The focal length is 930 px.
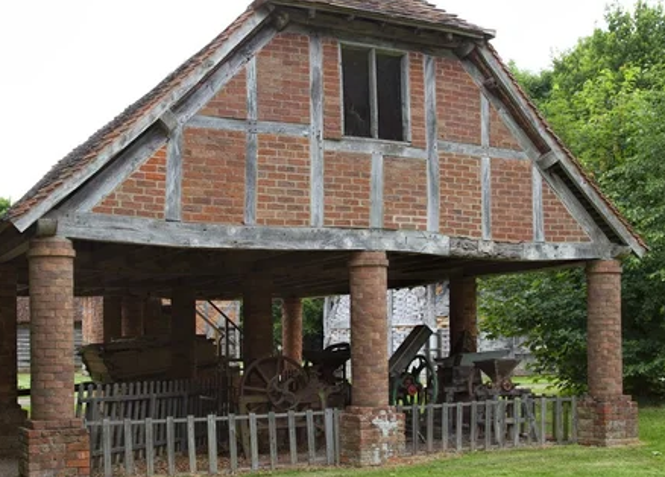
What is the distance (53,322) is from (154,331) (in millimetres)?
13017

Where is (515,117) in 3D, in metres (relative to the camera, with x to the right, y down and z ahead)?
(2.96, -1.96, 15.11)

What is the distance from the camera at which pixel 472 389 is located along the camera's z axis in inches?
666

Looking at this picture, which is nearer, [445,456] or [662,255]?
[445,456]

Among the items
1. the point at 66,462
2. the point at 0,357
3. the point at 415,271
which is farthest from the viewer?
the point at 415,271

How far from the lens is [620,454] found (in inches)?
569

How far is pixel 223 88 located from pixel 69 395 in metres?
4.59

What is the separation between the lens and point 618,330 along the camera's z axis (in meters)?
15.9

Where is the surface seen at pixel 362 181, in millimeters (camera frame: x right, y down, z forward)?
(433, -836, 13628)

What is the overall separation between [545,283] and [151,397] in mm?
10840

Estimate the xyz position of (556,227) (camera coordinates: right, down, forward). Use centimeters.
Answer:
(370, -19, 1546)

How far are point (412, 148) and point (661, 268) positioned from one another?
8.39m

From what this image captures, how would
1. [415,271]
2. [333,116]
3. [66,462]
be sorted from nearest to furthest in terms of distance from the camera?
[66,462] < [333,116] < [415,271]

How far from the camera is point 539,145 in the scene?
15.2 m

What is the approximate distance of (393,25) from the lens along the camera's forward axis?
13.7 m

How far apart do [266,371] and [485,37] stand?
646 centimetres

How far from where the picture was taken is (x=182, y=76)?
12.2 meters

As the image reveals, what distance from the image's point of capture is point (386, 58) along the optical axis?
1419 cm

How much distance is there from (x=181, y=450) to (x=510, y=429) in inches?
237

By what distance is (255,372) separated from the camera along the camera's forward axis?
15546 mm

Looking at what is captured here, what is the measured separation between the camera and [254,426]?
42.2 ft

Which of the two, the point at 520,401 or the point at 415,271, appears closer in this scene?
the point at 520,401

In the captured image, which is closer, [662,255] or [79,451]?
[79,451]
